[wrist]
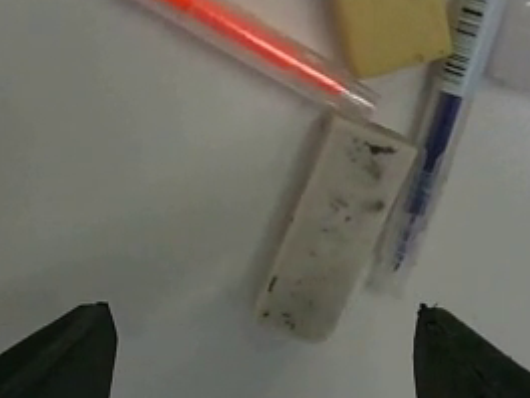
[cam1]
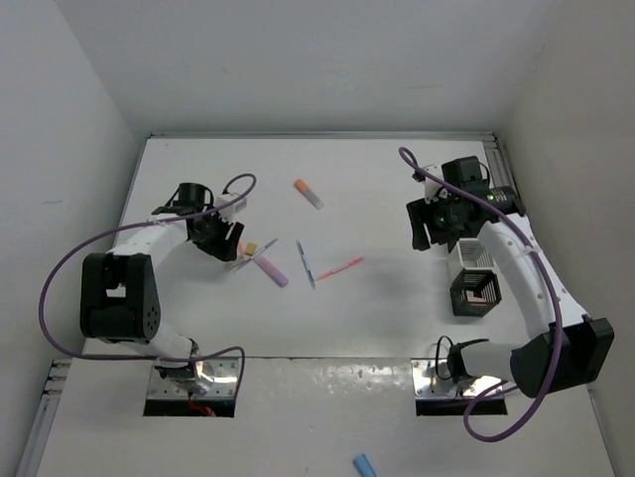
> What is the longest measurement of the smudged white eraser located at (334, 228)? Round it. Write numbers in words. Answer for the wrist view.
two inches
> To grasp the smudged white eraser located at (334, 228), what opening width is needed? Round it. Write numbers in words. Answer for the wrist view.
one inch
